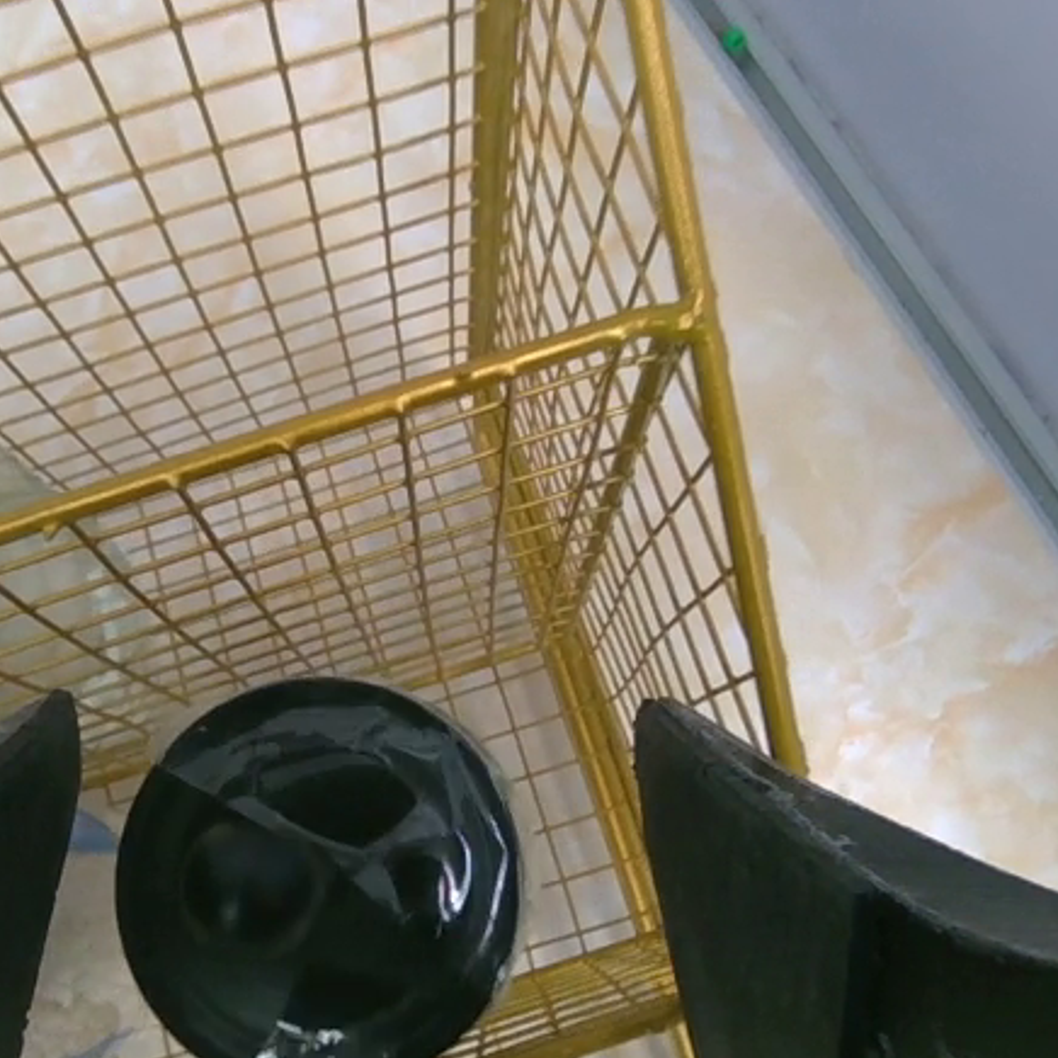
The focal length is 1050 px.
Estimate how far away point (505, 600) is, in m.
0.315
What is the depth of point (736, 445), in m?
0.119
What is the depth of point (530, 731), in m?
0.304
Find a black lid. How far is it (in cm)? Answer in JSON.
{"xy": [321, 838], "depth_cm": 15.5}
